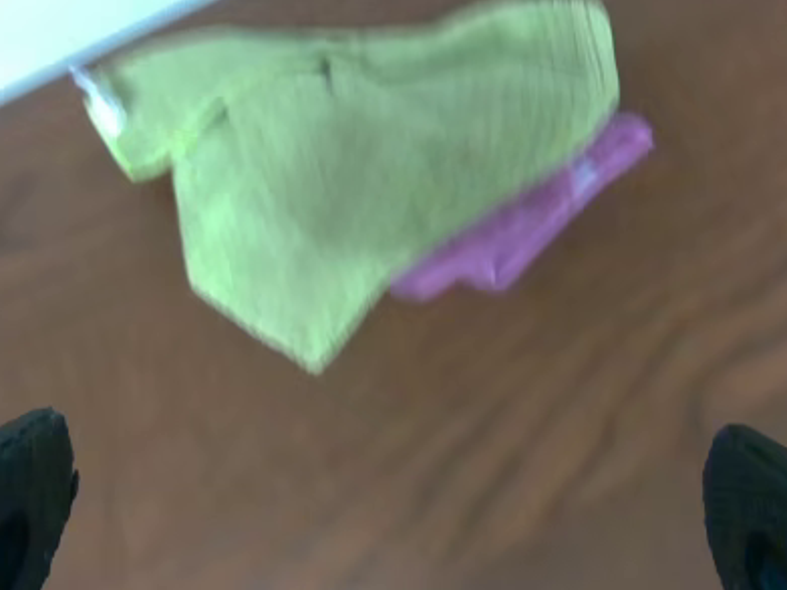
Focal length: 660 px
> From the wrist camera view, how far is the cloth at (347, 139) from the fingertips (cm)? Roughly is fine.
Looks like 22 centimeters.
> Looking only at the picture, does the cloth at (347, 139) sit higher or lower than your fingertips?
In the picture, the cloth at (347, 139) appears higher than the fingertips.
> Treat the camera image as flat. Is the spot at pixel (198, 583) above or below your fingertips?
The spot at pixel (198, 583) appears below the fingertips in the camera image.
